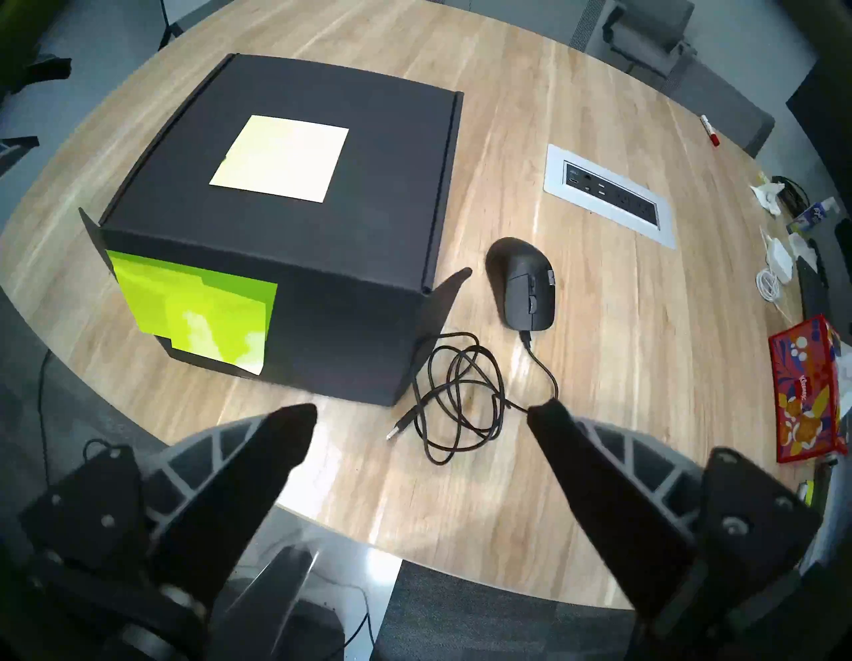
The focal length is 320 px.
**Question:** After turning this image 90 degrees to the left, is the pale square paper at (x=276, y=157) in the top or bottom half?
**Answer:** bottom

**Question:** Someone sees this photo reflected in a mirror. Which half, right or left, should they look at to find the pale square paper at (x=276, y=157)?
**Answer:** right

